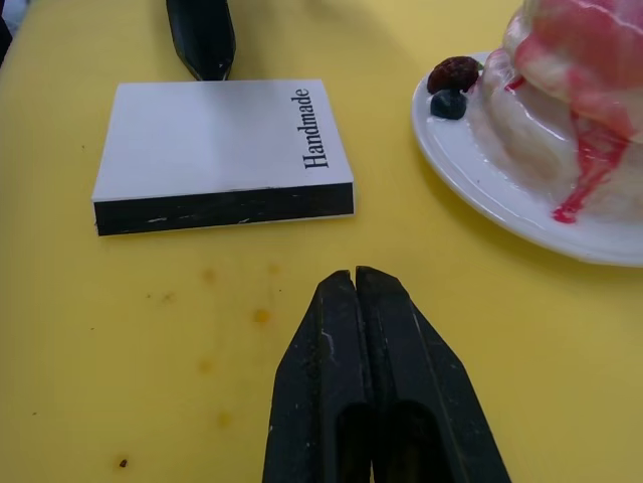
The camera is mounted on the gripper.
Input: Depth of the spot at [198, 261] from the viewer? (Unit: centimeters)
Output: Around 12.6 centimeters.
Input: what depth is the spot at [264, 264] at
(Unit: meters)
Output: About 0.128 meters.
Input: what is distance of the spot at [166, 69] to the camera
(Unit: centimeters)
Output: About 18.4 centimeters from the camera.
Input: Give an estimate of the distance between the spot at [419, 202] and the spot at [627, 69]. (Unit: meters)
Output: Looks like 0.072 meters.
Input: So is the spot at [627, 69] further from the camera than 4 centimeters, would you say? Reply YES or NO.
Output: YES
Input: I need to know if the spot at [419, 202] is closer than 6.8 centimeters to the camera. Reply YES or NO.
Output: NO
